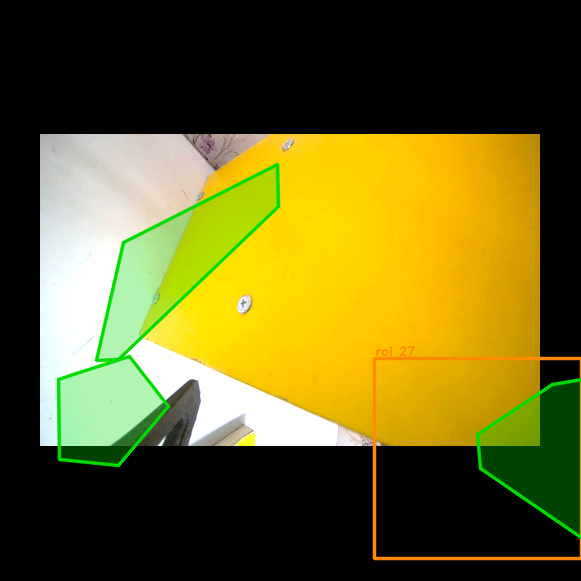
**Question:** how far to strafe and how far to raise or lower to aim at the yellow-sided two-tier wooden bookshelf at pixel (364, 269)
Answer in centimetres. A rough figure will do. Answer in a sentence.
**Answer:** In the wrist camera view, aligning the jaws with the yellow-sided two-tier wooden bookshelf at pixel (364, 269) takes a move of 3 centimeters to the right and 6 centimeters up.

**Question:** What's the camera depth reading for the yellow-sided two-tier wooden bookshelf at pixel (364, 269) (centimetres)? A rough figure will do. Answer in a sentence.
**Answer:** By my estimate, the yellow-sided two-tier wooden bookshelf at pixel (364, 269) is 7 centimeters from the camera.

